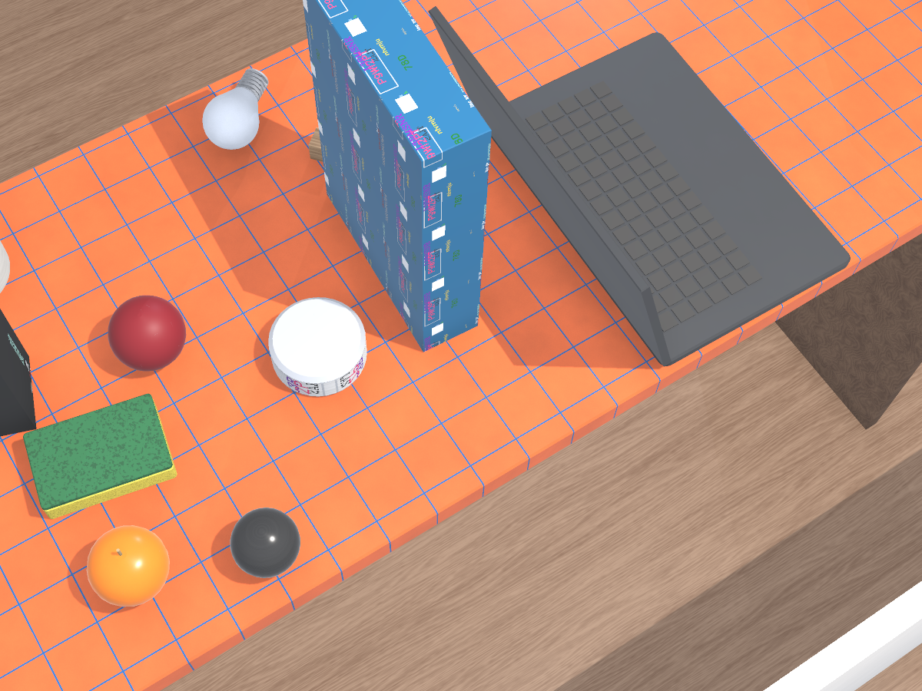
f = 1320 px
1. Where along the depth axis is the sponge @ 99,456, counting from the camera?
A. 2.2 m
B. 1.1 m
B
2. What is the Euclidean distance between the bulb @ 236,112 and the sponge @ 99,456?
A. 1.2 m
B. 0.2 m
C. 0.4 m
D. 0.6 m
C
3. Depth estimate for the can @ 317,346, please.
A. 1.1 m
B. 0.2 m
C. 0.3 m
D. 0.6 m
A
